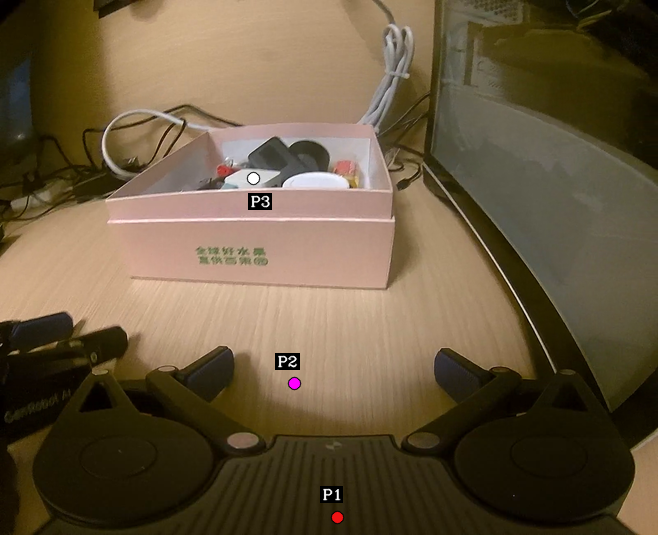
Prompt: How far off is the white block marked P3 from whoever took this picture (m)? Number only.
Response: 0.247

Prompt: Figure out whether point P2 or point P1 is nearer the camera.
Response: point P1

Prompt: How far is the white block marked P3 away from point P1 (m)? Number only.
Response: 0.252

